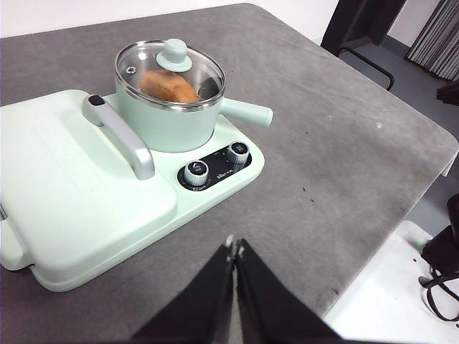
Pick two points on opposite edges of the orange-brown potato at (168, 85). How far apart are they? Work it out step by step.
Real size: about 7.9 cm
Edges: (141, 79), (195, 92)
Size in pixels = sqrt((195 - 141)^2 + (92 - 79)^2) = 56 px
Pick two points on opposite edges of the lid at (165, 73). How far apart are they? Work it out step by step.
Real size: about 16.1 cm
Edges: (116, 76), (222, 71)
Size in pixels = sqrt((222 - 116)^2 + (76 - 71)^2) = 106 px
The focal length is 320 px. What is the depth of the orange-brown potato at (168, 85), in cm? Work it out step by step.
Distance from the camera = focal length * real size / size in pixels = 320 * 7.9 / 56 = 45.1 cm
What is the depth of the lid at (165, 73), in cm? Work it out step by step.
Distance from the camera = focal length * real size / size in pixels = 320 * 16.1 / 106 = 48.6 cm
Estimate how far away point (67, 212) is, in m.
0.350
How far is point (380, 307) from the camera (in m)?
0.462
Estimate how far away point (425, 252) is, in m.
0.537
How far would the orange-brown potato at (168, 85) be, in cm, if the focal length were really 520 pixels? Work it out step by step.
Distance from the camera = focal length * real size / size in pixels = 520 * 7.9 / 56 = 73.4 cm
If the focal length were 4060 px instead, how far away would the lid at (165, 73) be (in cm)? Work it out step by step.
Distance from the camera = focal length * real size / size in pixels = 4060 * 16.1 / 106 = 616.7 cm
